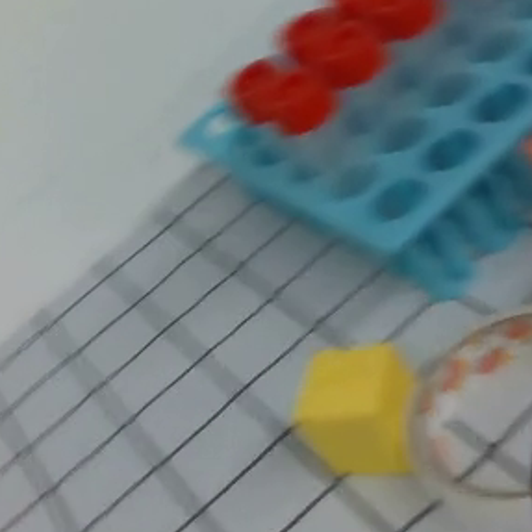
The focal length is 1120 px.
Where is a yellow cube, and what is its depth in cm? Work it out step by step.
Pixel: (353, 399)
Edges: (354, 349), (354, 471)
Size in pixels = 471 - 349 = 122 px
Actual size ~ 4.5 cm
Depth = focal length * actual size / size in pixels = 1120 * 4.5 / 122 = 41.3 cm
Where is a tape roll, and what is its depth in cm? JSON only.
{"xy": [501, 354], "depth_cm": 43.0}
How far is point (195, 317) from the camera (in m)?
0.570
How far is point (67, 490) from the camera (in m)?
0.517
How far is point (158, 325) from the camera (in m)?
0.584
